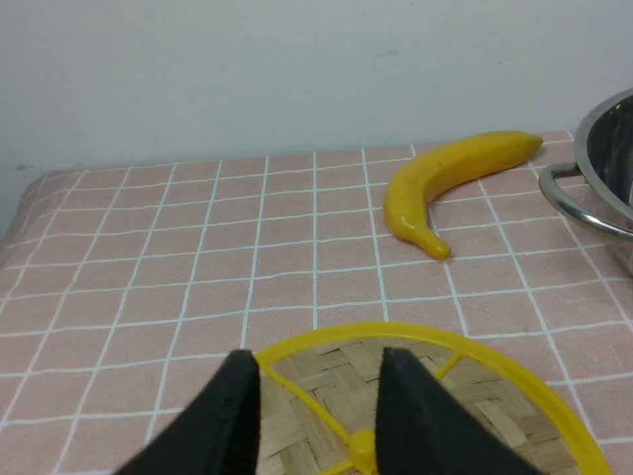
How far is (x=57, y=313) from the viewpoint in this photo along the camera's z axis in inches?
16.33

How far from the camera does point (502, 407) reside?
11.68 inches

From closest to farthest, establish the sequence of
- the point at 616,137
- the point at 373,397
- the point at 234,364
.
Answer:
the point at 234,364 → the point at 373,397 → the point at 616,137

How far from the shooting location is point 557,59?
52.5 cm

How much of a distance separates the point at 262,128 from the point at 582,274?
1.020 ft

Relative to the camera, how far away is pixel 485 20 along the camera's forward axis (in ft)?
1.663

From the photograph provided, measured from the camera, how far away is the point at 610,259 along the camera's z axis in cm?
40.7

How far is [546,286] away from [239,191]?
0.267 metres

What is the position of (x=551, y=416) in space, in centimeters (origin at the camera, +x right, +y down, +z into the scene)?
(11.4, 8.7, 29.2)

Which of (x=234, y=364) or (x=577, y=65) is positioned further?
(x=577, y=65)

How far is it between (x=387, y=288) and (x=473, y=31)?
9.86 inches

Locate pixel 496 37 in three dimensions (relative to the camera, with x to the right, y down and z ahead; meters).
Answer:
(0.153, -0.171, 0.515)

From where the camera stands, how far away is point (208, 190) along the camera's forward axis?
20.90 inches

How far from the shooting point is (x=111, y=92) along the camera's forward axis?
54.7 centimetres

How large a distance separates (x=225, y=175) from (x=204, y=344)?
0.705 feet

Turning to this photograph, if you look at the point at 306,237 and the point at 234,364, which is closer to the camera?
the point at 234,364

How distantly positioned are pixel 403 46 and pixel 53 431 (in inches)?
15.71

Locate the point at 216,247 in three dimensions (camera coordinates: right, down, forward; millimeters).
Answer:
(-78, 8, 461)

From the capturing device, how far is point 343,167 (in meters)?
0.543

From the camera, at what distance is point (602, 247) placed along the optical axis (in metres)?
0.418

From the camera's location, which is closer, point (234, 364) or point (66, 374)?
point (234, 364)

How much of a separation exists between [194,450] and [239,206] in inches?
17.09

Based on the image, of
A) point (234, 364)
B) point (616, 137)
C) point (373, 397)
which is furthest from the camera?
point (616, 137)
